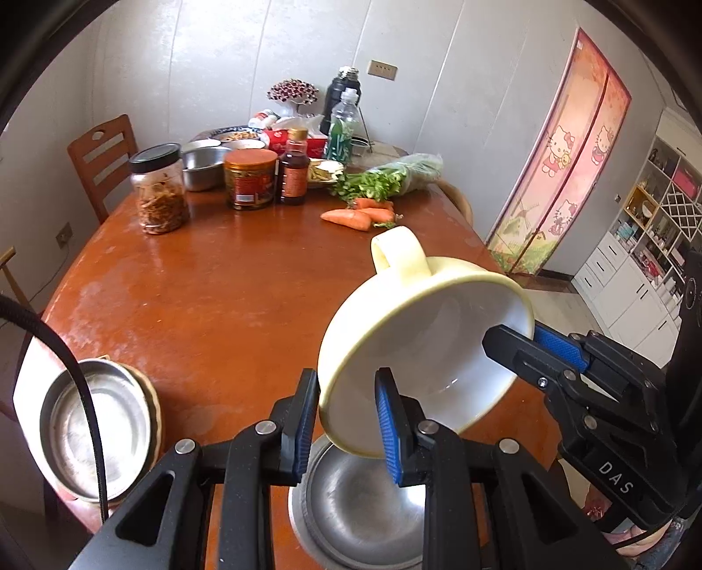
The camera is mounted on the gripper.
**How far into the scene is the spot at (539, 144), counting from the camera? Roughly is fine.**
1086 millimetres.

**Let me know the depth of the spot at (388, 304). Roughly is fine.**
89 millimetres.

**What's the range from the camera to the spot at (325, 409)? Roughly is fine.**
102 millimetres.

**please estimate depth for the spot at (236, 172)
Roughly is fine.**
397 millimetres.

**From where this photo was taken, how far away is the spot at (143, 246)? Roughly is fine.**
344 millimetres.

